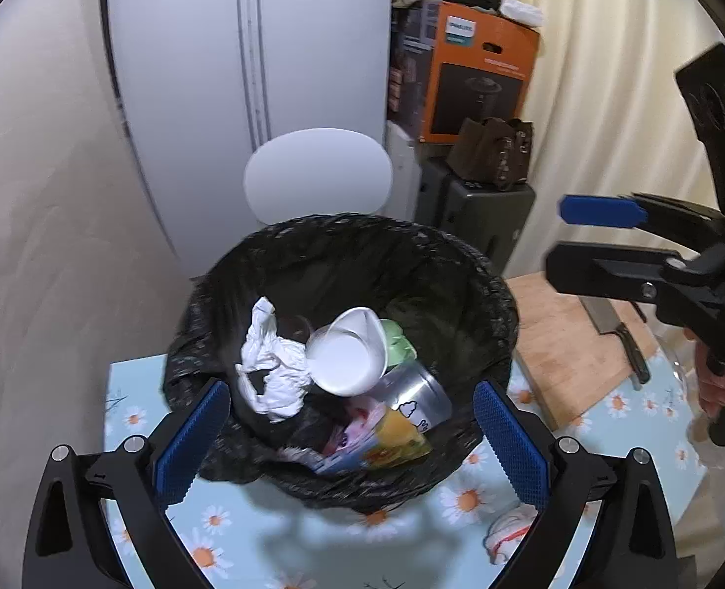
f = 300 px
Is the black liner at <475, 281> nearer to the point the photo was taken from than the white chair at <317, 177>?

Yep

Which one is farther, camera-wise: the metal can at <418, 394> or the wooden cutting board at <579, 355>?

The wooden cutting board

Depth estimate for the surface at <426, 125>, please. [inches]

35.0 inches

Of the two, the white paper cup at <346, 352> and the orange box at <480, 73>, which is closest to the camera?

The white paper cup

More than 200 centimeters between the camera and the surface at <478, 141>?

Nope

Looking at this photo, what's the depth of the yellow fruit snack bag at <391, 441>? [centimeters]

19.8 centimeters

